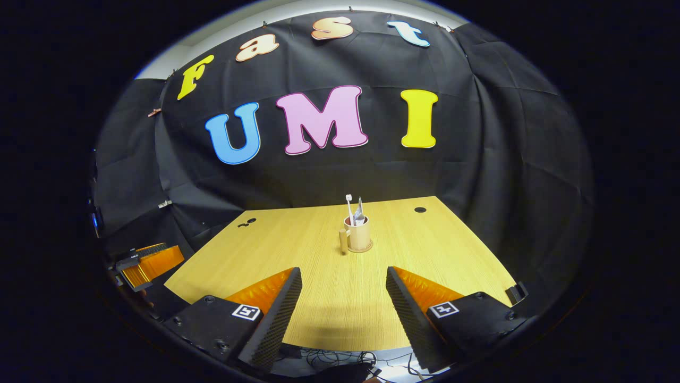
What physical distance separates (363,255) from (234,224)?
2.308 ft

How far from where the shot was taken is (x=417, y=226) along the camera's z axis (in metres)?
0.588

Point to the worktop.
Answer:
[329, 288]

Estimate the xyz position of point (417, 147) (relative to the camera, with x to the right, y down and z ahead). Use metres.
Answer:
(0.343, -0.248, 0.680)

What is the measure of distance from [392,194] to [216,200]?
1.009 m

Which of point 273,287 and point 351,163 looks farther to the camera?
point 351,163

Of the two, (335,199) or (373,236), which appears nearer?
(373,236)

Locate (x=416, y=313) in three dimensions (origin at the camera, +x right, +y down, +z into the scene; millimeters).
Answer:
(44, 77, 69)

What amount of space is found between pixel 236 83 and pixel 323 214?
33.78 inches

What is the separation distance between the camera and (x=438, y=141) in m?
0.652

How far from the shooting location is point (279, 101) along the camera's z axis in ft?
1.910

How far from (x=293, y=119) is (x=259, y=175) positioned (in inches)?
13.93

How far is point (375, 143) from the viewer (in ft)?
2.257

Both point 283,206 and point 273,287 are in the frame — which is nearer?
point 273,287

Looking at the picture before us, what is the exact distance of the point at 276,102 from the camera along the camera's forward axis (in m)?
0.586

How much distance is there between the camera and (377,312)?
0.926ft

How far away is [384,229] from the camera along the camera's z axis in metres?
0.612

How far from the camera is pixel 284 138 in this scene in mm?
674
